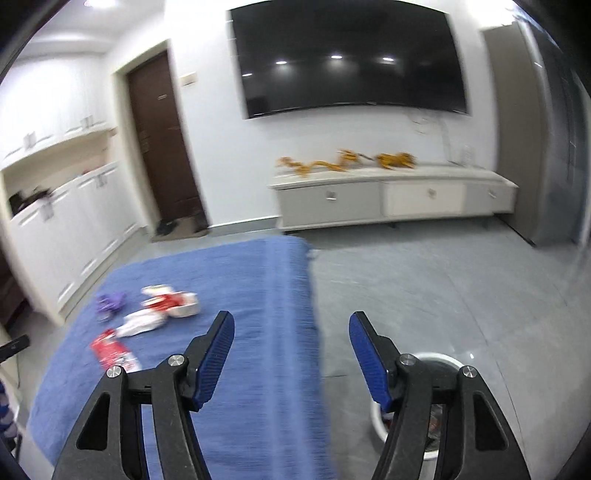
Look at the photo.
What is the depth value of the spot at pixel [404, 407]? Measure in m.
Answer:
0.052 metres.
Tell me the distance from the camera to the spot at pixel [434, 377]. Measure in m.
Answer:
I'd estimate 0.065 metres.
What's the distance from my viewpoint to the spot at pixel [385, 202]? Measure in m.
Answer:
It's 1.238 metres away.
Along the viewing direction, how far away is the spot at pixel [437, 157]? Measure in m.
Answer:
1.280 metres from the camera.
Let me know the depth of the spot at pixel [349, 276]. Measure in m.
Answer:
It's 1.100 metres away.
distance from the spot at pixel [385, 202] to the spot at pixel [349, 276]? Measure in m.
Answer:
That's roughly 0.513 metres.
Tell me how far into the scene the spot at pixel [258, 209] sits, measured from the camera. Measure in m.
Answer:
Its depth is about 1.622 metres.
